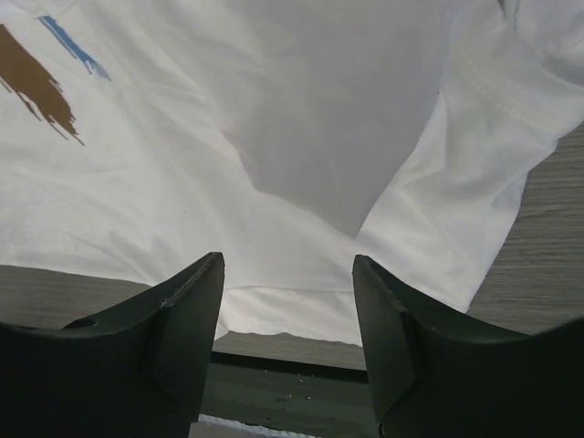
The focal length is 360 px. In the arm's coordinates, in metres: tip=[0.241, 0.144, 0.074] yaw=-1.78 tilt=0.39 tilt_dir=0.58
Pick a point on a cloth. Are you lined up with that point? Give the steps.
Cloth: at (177, 130)
Going straight down, the gripper lands at: (319, 193)
Error right in the picture ≈ -0.083 m
Error up in the picture ≈ 0.027 m
Picture right, in the arm's axes = (cos(yaw), sin(yaw)) = (cos(-1.78), sin(-1.78)) = (-0.208, -0.978)
Picture up, in the arm's axes = (-sin(yaw), cos(yaw)) = (0.978, -0.208)
Move = error right × picture right + error up × picture up = -0.083 × (-0.208, -0.978) + 0.027 × (0.978, -0.208) = (0.044, 0.076) m
New position = tip + move = (0.241, 0.144) + (0.044, 0.076) = (0.285, 0.220) m
Length of the move = √(0.044² + 0.076²) = 0.088 m
Lined up (within 0.02 m)? 0.088 ≥ 0.02, so no
